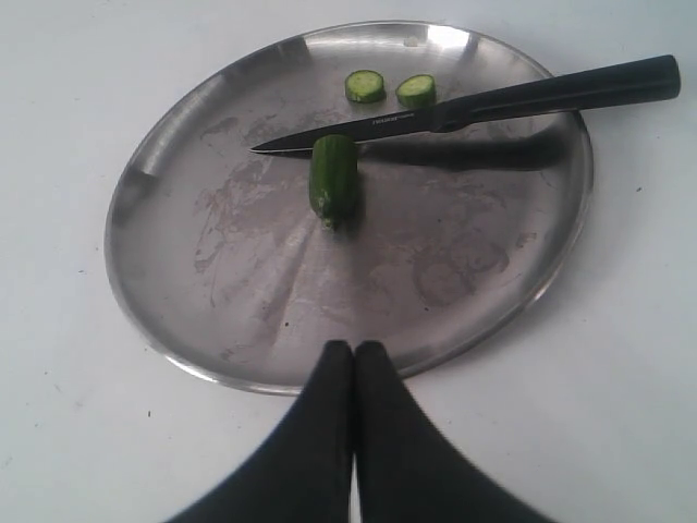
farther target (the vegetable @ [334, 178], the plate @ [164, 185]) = the plate
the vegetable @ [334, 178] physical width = 25 mm
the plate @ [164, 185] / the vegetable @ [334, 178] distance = 112 mm
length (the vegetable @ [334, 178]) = 51 mm
